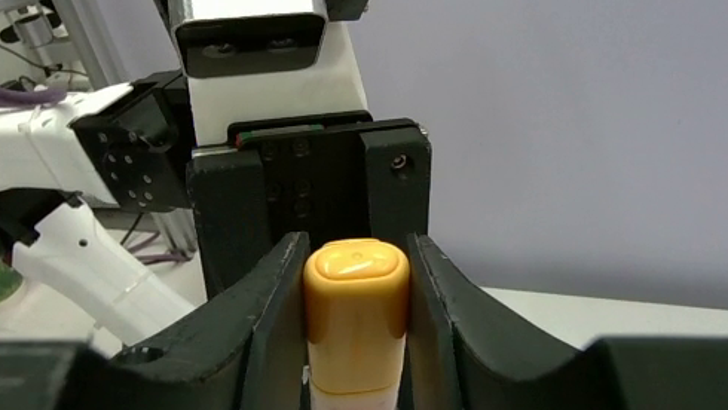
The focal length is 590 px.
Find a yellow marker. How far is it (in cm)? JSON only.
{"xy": [355, 278], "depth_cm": 11.8}
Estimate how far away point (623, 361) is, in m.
0.03
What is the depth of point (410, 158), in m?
0.19
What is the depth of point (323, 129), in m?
0.19
